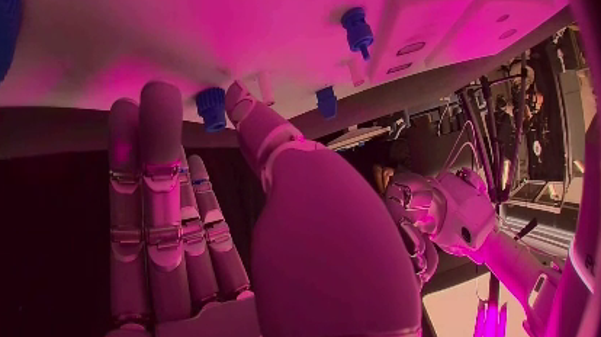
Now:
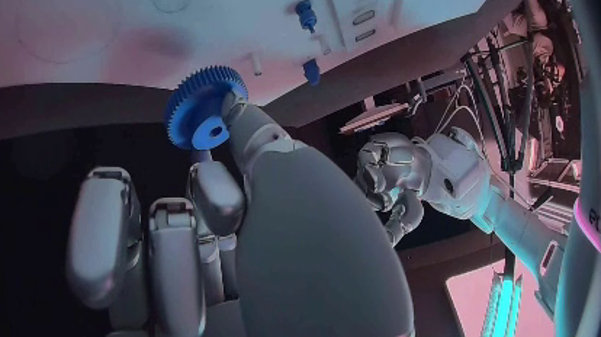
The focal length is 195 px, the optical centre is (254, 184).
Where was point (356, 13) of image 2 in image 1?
[407, 42]
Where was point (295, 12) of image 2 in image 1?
[340, 22]
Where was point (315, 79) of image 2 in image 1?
[332, 112]
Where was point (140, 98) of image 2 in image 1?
[96, 122]
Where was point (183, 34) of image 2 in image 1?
[159, 27]
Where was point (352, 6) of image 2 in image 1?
[410, 32]
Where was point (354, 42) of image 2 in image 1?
[385, 74]
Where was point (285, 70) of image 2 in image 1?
[292, 98]
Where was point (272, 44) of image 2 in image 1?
[292, 63]
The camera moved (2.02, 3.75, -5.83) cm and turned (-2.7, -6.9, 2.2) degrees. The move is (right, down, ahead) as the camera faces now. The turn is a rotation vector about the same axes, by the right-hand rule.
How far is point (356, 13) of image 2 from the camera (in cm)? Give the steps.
In image 1: (407, 42)
Lens distortion: too large to triangulate
Depth ~ 13.7 cm
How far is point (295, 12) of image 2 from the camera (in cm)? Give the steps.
In image 1: (340, 22)
Lens distortion: too large to triangulate
Depth ~ 13.6 cm
